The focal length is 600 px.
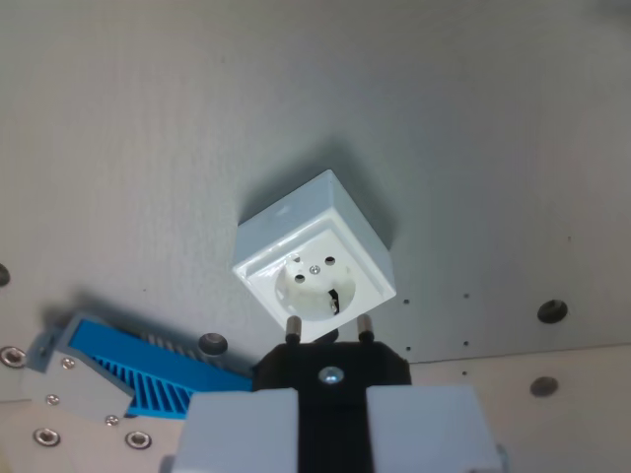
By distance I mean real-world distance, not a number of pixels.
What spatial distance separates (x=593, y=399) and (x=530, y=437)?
50 millimetres

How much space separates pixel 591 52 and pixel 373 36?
103mm

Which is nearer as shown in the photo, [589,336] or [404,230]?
[404,230]

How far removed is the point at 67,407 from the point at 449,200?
24.5 cm

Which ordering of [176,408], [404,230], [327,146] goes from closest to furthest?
[327,146]
[404,230]
[176,408]

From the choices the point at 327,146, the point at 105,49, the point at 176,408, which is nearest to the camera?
the point at 105,49

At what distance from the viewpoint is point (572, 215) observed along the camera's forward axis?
341mm

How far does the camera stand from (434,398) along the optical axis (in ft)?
0.35

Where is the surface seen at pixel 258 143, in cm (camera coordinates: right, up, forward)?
(-3.4, 5.5, 31.1)

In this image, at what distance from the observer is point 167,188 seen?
324 millimetres

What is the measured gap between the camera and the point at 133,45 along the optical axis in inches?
11.20

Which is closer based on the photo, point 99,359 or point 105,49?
point 105,49

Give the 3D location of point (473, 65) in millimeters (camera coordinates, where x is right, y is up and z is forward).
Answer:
(69, 88, 295)

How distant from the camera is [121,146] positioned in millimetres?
311

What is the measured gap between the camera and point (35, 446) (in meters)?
0.43

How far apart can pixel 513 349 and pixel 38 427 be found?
1.044 feet

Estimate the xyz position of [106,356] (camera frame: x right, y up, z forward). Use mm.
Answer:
(-123, -58, 346)

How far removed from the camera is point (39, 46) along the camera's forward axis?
28.4cm

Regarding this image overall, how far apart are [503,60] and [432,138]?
0.157 ft

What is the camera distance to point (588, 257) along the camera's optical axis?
35.6 centimetres

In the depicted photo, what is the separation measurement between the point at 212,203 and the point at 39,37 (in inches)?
4.34

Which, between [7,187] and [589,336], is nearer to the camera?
[7,187]

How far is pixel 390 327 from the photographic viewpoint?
37.8 centimetres
